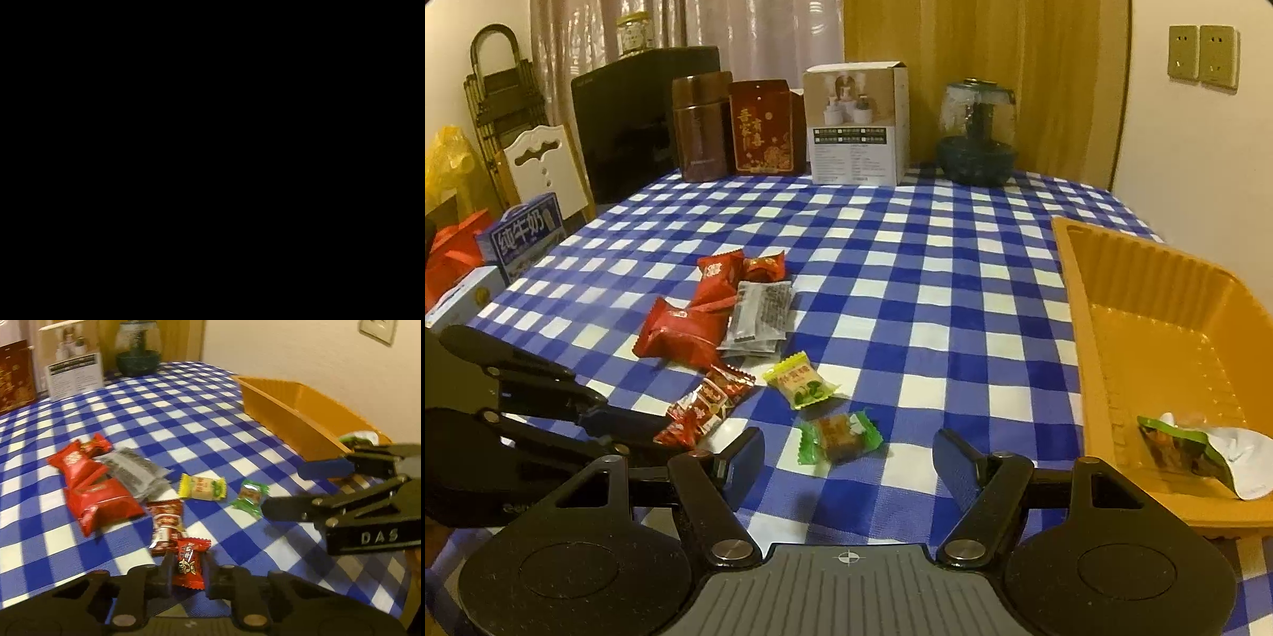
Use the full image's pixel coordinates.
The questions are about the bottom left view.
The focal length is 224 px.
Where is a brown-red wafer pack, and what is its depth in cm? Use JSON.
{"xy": [165, 523], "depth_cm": 18.7}
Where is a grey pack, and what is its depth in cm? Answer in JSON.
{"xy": [132, 472], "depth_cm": 21.7}
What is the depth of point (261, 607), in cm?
6.5
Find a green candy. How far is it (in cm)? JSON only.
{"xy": [250, 498], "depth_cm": 21.0}
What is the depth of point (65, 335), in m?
0.321
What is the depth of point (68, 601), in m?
0.065
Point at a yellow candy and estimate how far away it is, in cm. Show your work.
Pixel: (201, 486)
Endpoints: (178, 485), (226, 491)
Size in pixels = √((226 - 178)² + (491 - 485)²) = 48 px
Actual size ≈ 4.8 cm
Depth = focal length · actual size / size in pixels = 224 · 4.8 / 48 = 22.4 cm
